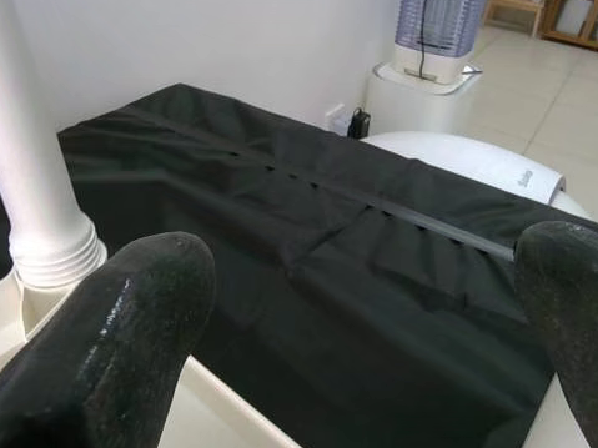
From the lens, the surface at (432,18) is about 122.3 cm away.
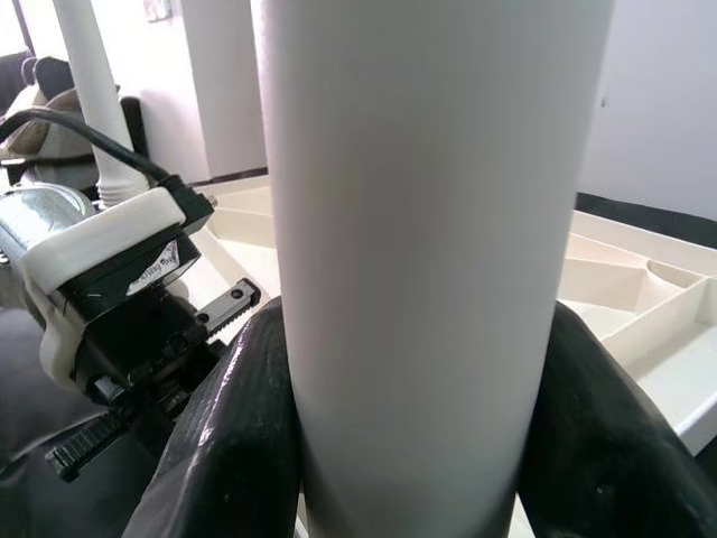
From the lens, the surface at (207,211) is about 17.1 cm away.
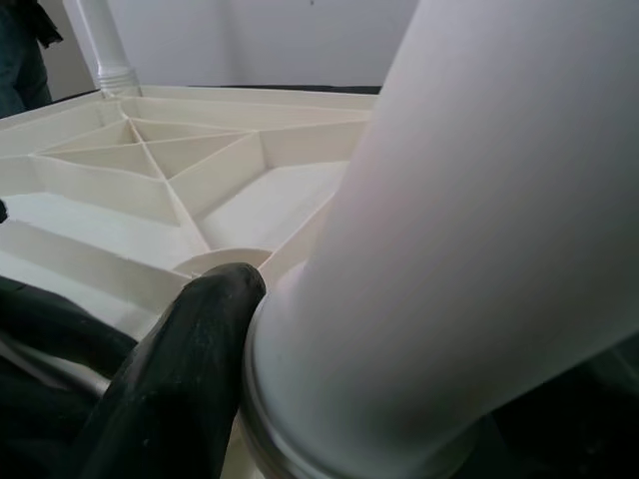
From the lens, the surface at (45,319) is about 13.8 cm away.
